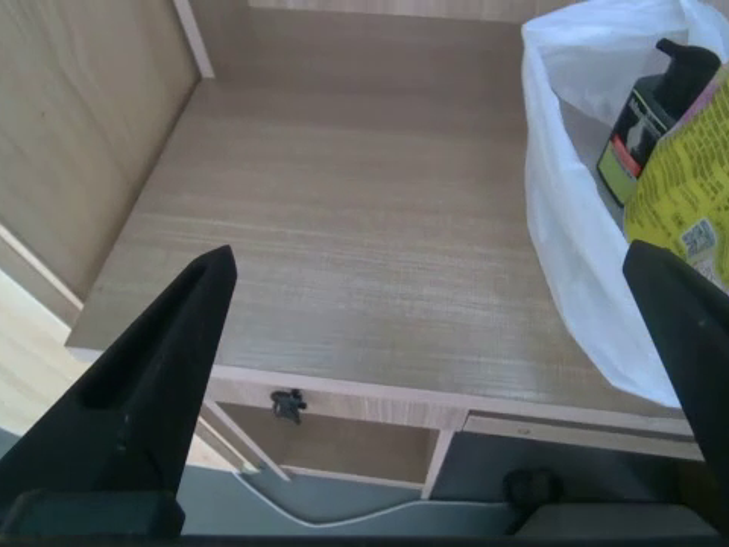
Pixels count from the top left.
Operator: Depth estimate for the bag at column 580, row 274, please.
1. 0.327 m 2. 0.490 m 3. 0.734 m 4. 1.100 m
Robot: 1.
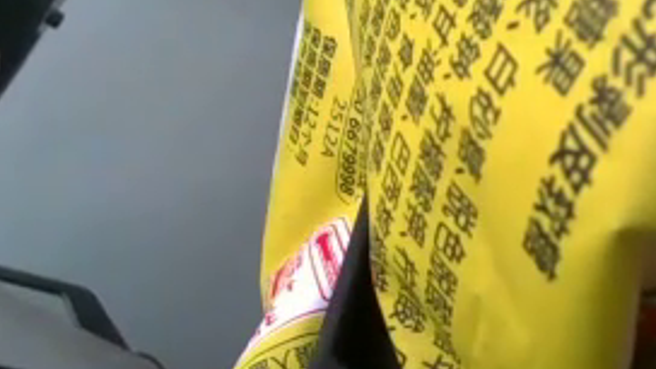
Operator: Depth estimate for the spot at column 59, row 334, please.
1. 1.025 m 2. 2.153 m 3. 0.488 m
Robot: 1.
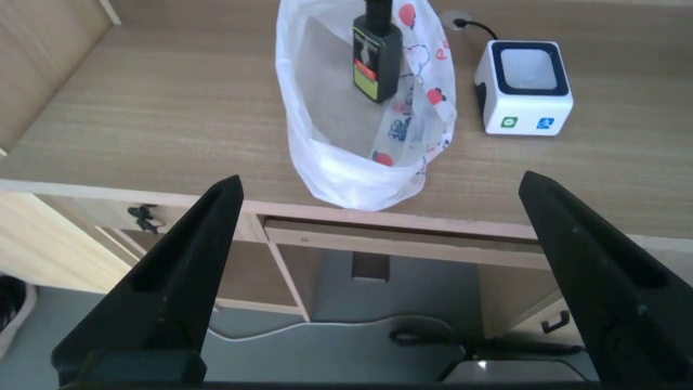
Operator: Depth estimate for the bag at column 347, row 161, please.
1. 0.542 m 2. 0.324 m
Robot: 2.
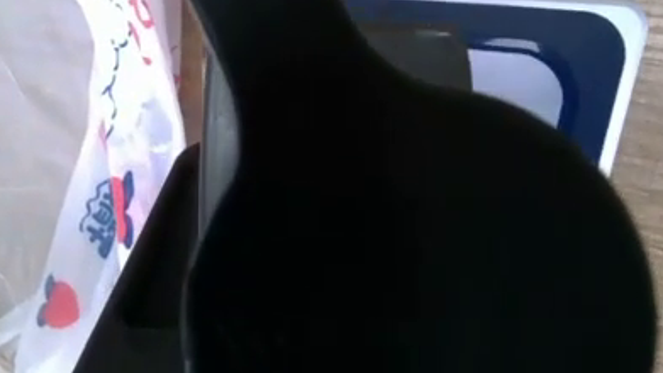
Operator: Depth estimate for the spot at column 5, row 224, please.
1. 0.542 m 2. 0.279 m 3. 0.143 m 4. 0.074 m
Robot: 2.
